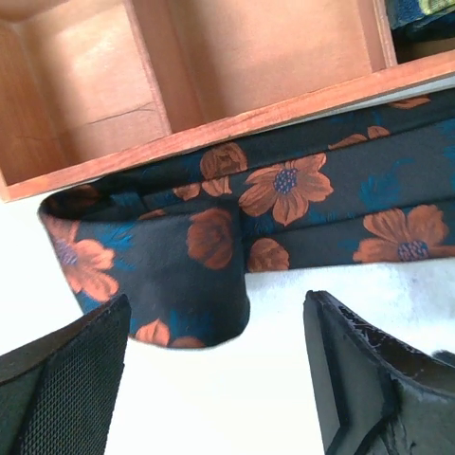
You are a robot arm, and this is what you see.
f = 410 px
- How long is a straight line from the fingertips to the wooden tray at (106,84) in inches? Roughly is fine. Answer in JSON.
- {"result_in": 5}
